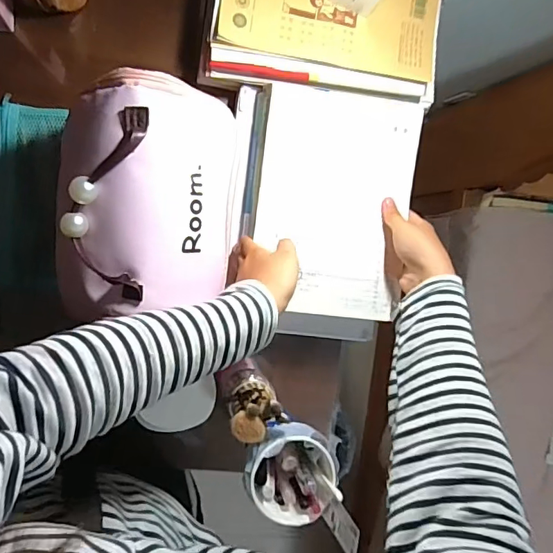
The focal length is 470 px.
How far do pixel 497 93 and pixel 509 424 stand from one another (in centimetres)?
76.2

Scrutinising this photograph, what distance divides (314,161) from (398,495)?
0.350 m

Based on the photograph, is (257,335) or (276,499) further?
(276,499)

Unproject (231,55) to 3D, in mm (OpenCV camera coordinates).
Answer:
(-51, -252, 517)

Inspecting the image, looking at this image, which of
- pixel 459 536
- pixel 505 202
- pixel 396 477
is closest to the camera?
pixel 459 536

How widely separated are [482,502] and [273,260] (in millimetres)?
253

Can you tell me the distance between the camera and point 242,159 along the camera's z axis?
57.3 centimetres

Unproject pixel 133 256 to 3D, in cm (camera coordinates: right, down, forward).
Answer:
(-12.9, -1.9, 41.2)

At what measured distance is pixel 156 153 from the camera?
40.0 cm

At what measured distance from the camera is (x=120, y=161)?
1.292ft

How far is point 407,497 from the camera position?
0.403 meters

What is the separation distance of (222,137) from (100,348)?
249mm

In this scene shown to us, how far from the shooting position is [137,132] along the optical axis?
389 millimetres

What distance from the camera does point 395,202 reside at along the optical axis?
57.5cm

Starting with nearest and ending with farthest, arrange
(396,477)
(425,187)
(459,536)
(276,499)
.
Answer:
1. (459,536)
2. (396,477)
3. (276,499)
4. (425,187)

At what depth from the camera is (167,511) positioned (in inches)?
20.08

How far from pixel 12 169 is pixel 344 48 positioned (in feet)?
1.365

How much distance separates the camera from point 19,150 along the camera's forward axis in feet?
1.724

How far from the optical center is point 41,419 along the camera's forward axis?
0.282 m

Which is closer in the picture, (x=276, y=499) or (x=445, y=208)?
(x=276, y=499)

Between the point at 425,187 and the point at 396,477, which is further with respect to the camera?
the point at 425,187

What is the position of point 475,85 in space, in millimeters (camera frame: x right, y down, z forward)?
(436, -423, 1049)

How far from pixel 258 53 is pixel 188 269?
0.270 m
